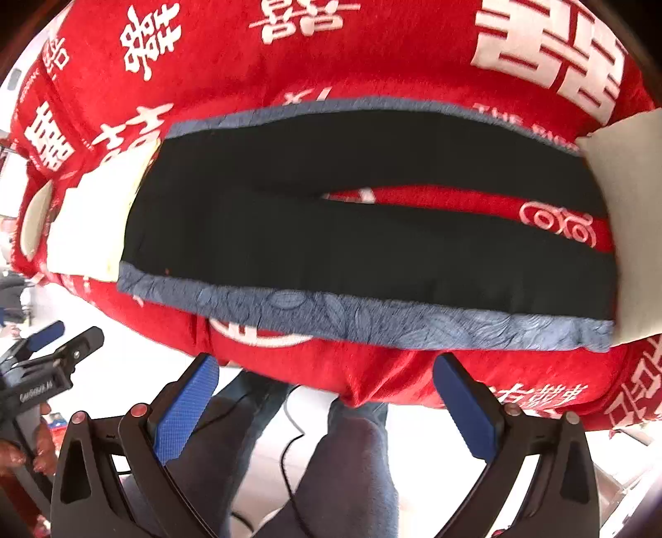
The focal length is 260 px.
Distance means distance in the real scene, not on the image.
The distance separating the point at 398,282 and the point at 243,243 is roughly 19.2 cm.
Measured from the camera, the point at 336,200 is 30.2 cm away.
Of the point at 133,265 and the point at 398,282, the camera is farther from the point at 133,265.
